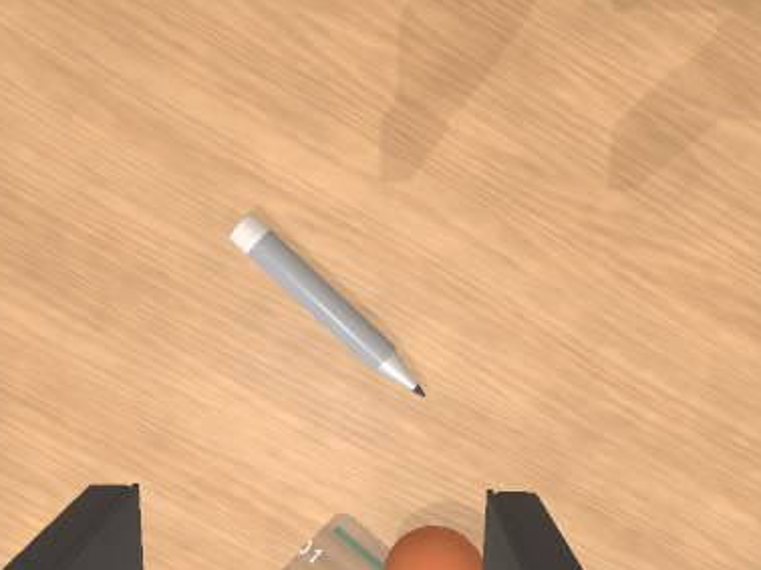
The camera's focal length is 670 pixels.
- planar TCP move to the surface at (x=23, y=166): left: 171 millimeters, then up: 90 millimeters
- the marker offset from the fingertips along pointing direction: 215 millimeters
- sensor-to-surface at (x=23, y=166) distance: 353 millimeters
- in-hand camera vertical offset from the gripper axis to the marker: up: 22 millimeters
